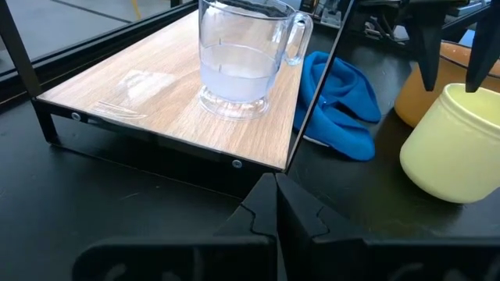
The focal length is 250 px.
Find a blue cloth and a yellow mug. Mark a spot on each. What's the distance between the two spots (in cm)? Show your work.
Blue cloth: pixel (333, 129), depth ≈ 27.4 cm
Yellow mug: pixel (450, 149), depth ≈ 20.5 cm
Gap across the image ≈ 7.7 cm
Depth gap = 27.4 − 20.5 = 6.9 cm
Total distance = √(gap across the image² + depth gap²) = √(7.7² + 6.9²) = 10.3 cm
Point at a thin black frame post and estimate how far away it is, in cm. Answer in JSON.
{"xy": [19, 55], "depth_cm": 17.2}
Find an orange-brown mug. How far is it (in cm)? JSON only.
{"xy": [416, 100], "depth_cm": 32.9}
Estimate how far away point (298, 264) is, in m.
0.071
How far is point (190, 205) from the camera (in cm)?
19.8
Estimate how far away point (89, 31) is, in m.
2.316
